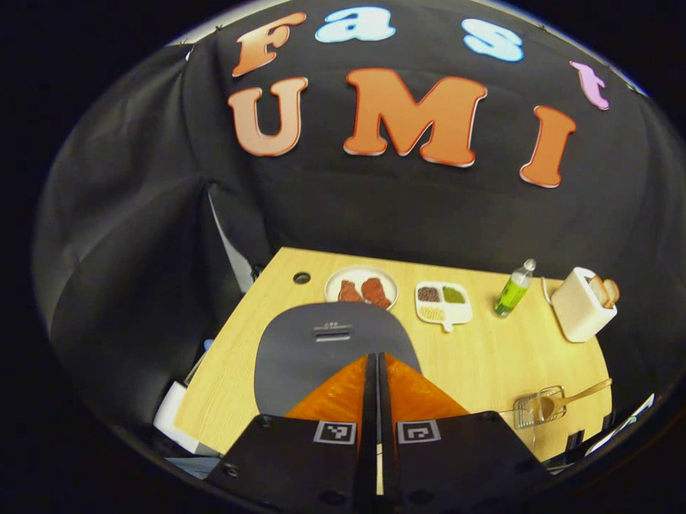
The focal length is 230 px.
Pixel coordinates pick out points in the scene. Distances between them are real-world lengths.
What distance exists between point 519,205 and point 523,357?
514 millimetres

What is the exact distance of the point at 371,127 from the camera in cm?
52.4

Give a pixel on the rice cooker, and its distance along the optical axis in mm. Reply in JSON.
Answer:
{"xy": [331, 350], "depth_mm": 274}

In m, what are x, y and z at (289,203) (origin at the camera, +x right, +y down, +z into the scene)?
(-0.195, -0.214, 0.778)

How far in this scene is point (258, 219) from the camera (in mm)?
978

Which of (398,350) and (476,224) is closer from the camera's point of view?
(398,350)

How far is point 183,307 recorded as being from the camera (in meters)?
0.828

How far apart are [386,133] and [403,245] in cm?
41.1

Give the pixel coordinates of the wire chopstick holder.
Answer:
(527, 410)

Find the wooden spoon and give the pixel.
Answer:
[556, 404]

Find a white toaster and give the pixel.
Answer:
(581, 305)

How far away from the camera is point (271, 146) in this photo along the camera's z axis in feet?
2.151

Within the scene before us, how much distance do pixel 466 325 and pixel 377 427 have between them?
53.0 centimetres

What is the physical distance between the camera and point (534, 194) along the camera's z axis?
502mm

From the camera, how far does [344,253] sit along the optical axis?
821mm

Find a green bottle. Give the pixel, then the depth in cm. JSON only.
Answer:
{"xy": [514, 289], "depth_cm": 43.2}

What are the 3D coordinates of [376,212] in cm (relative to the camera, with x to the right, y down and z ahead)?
(10.1, -15.8, 68.8)

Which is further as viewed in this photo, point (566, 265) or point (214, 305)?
point (214, 305)

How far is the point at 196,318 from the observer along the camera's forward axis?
923 millimetres

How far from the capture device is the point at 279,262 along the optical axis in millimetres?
761

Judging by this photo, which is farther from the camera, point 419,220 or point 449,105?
point 419,220

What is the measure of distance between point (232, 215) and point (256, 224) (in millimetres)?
130
